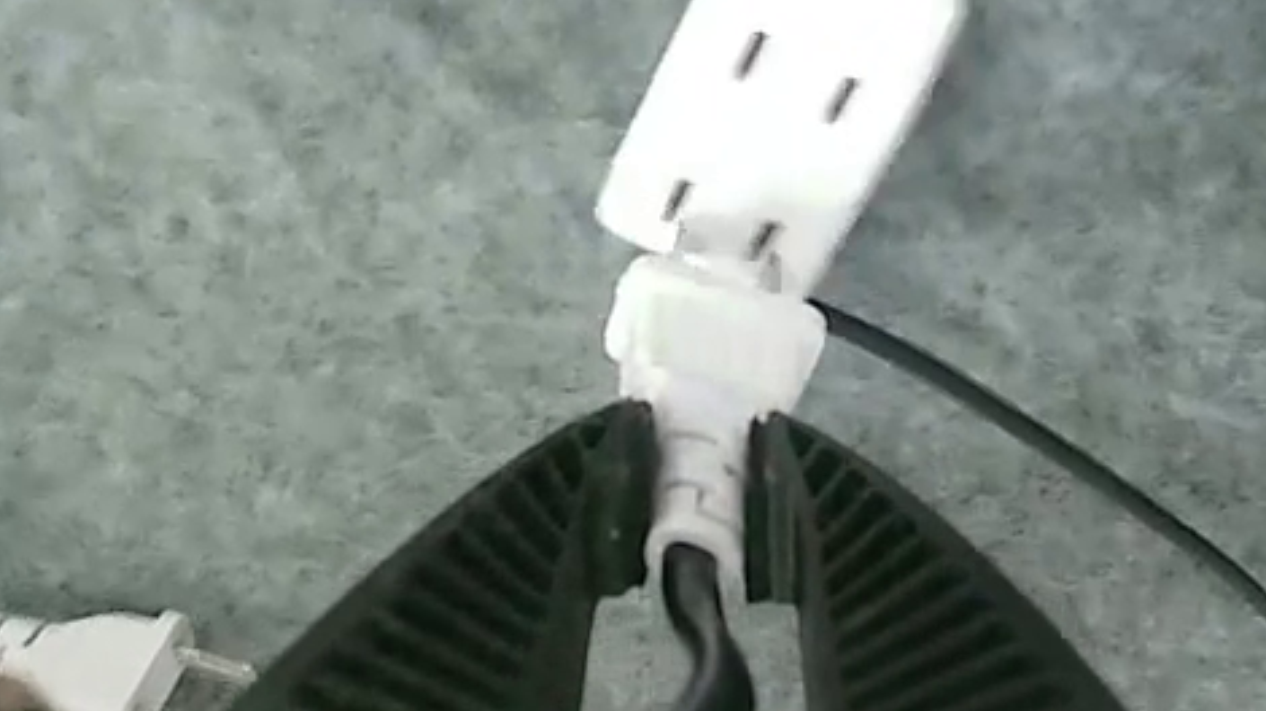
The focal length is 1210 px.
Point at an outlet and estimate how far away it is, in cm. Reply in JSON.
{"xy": [822, 20], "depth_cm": 15.0}
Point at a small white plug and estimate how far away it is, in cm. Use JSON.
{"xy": [103, 674], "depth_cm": 21.7}
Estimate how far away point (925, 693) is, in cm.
9.4
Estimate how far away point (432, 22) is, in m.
0.172
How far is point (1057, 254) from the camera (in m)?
0.182
